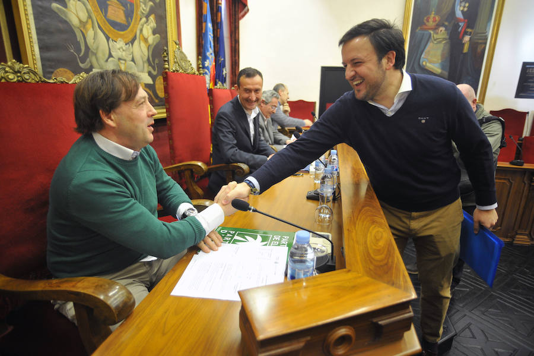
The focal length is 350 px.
How long does the blue folder measure from end to end? Round it.
Answer:
Around 0.3 meters, longest side.
The dark trousers at pixel (460, 261) or the sweater sleeve at pixel (127, 216): which one is nearer the camera?
Answer:
Closer: the sweater sleeve
distance from camera to the blue folder? Round it.
Answer:
The depth is 1.4 meters.
